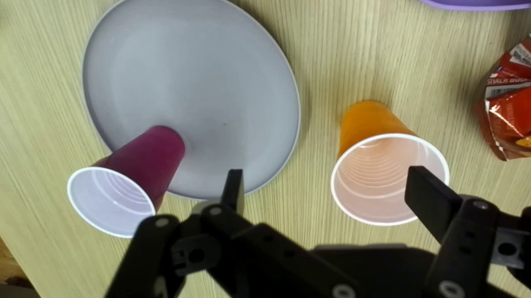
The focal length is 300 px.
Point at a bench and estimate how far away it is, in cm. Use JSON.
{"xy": [327, 46], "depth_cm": 31.9}
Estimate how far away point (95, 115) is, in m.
0.388
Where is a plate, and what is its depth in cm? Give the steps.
Position in the image: (198, 74)
Opposite edges: (85, 99), (299, 99)
Apparent size = 299 - 85 = 214 px
Actual size ≈ 26.5 cm
Distance from the camera = focal length * actual size / apparent size = 300 * 26.5 / 214 = 37.1 cm
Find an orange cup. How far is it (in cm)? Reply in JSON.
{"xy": [381, 173], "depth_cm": 31.2}
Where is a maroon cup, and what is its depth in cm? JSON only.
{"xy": [145, 166], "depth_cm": 31.2}
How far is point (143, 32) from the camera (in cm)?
33.6
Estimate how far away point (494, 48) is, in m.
0.297
